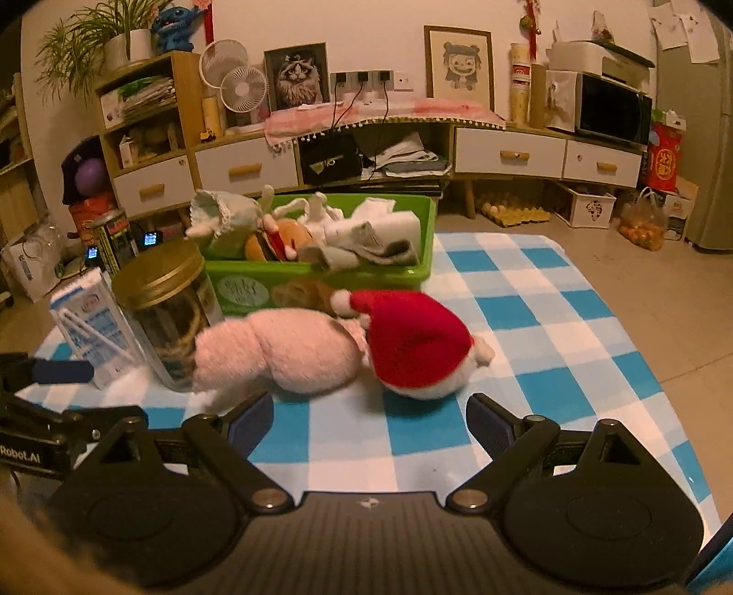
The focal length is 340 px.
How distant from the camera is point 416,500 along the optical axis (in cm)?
5.6

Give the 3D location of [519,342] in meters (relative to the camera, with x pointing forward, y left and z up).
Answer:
(0.284, -0.135, -0.022)

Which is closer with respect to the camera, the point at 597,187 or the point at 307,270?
the point at 307,270

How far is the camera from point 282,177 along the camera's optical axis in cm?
106.7

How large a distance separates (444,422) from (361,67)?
134.2cm

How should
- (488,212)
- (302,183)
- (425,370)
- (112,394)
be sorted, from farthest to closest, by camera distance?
(488,212), (302,183), (112,394), (425,370)

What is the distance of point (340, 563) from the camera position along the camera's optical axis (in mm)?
41

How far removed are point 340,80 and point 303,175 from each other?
446mm

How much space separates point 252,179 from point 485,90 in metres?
0.999

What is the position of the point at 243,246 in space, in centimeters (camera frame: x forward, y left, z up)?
(34.8, 13.6, 7.8)

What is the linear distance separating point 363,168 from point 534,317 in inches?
38.80

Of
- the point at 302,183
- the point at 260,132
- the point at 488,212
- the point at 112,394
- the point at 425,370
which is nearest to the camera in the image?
the point at 425,370

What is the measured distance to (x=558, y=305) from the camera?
1.065 feet

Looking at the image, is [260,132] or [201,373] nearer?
[201,373]

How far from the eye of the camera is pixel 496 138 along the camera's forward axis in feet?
3.318

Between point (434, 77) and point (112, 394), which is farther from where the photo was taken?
point (434, 77)

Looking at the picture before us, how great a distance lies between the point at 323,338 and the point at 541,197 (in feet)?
5.004

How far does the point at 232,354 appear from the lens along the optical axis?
0.214 m

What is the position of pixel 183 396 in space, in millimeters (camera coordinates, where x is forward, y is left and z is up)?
(255, 157, -67)

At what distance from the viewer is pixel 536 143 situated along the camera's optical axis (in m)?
1.018

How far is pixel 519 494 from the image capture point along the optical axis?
0.054 meters

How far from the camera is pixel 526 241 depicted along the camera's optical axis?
450mm

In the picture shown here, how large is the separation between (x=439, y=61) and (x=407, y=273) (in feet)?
4.223
